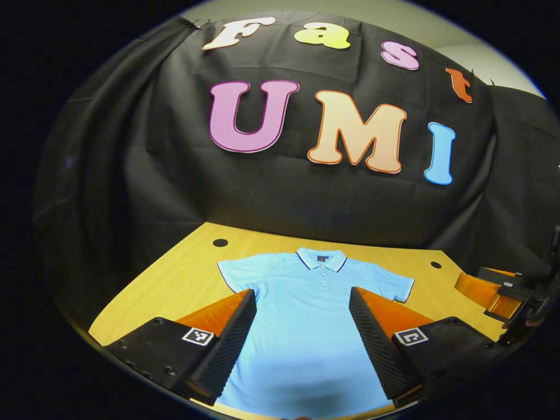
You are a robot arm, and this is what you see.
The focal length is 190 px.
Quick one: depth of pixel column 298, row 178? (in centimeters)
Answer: 61.4
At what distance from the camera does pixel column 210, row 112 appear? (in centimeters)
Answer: 56.1
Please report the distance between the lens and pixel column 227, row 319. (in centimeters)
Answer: 9.7
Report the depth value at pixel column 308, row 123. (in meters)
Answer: 0.545
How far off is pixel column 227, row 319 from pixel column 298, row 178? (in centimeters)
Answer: 56.2
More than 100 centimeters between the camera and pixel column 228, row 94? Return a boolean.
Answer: False
